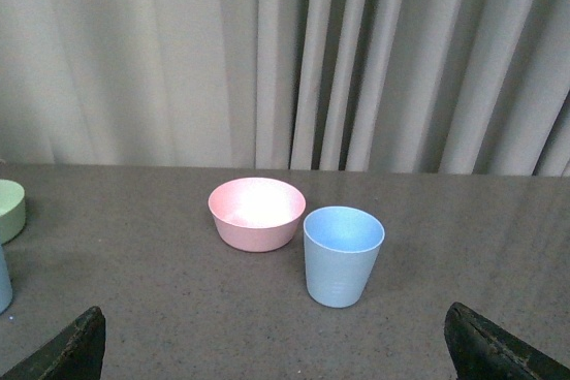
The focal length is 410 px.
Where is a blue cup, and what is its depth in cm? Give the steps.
Position in the image: (344, 236)
Edges: (344, 207), (344, 307)
Size in pixels = 307 - 207 = 100 px
True size ≈ 10.2 cm
Depth = focal length × true size / size in pixels = 410 × 10.2 / 100 = 41.8 cm
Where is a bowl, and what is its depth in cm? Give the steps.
Position in the image: (256, 211)
Edges: (213, 214), (301, 214)
Size in pixels = 301 - 213 = 88 px
True size ≈ 11.0 cm
Depth = focal length × true size / size in pixels = 410 × 11.0 / 88 = 51.2 cm
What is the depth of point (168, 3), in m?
0.565
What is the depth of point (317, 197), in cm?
61.3
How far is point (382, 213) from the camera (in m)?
0.575
